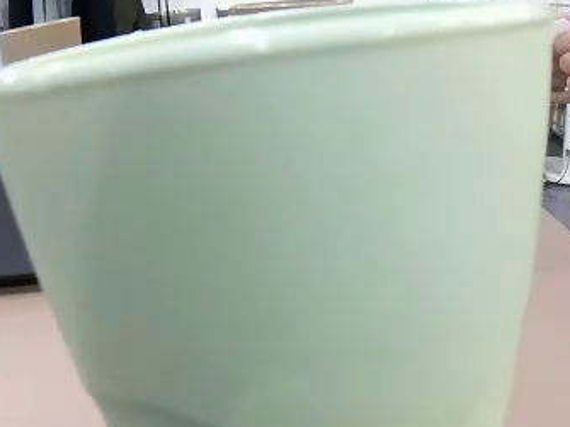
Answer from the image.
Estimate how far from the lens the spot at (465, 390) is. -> About 7.5 cm
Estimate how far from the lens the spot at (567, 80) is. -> About 46.9 cm
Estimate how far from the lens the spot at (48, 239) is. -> About 6.8 cm
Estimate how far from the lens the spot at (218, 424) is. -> About 7.1 cm
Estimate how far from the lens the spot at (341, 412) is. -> About 6.9 cm
